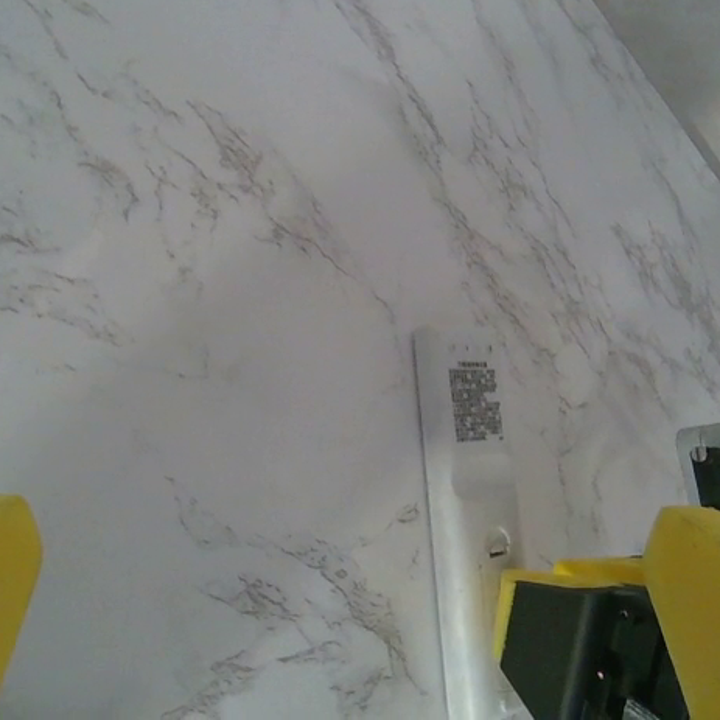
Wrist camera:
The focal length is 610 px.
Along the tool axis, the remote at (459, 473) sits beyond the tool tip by 14.5 cm.
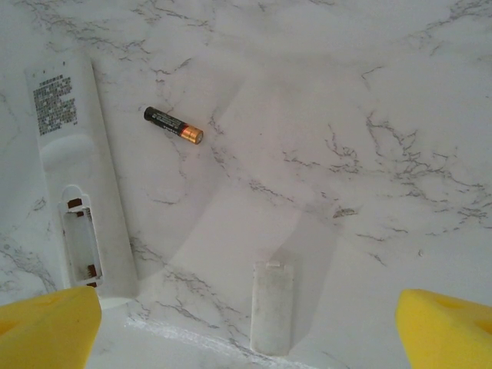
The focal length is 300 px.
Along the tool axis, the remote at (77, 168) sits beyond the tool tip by 11.9 cm.
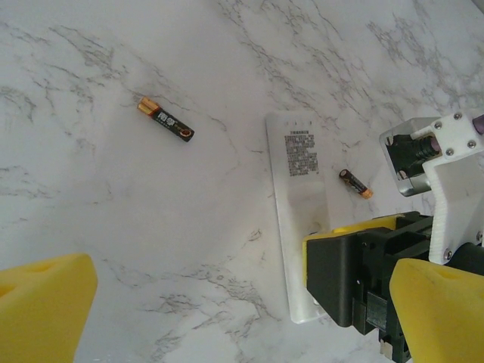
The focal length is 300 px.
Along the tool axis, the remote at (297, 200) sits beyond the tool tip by 13.9 cm.
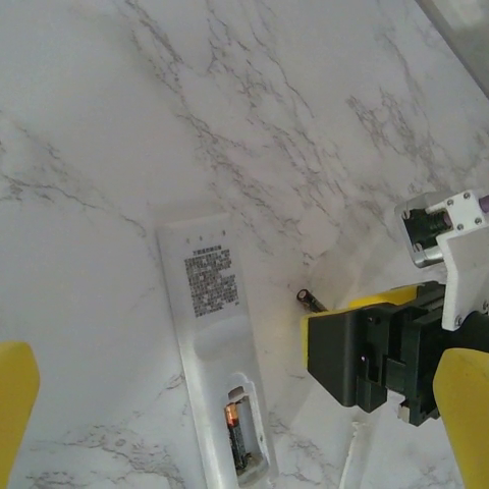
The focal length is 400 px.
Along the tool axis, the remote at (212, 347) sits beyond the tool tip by 10.6 cm.
